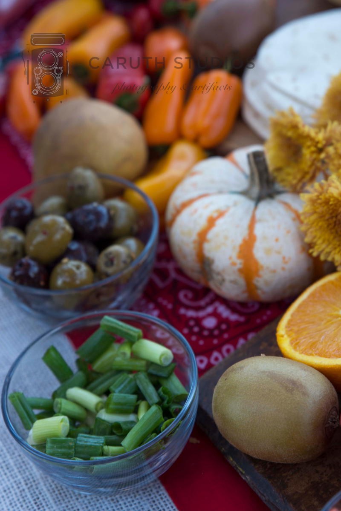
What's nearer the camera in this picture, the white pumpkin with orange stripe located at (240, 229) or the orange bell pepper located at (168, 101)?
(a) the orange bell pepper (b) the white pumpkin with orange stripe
(b)
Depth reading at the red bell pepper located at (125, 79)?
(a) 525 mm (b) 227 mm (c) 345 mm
(a)
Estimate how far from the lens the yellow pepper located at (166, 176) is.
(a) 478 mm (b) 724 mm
(a)
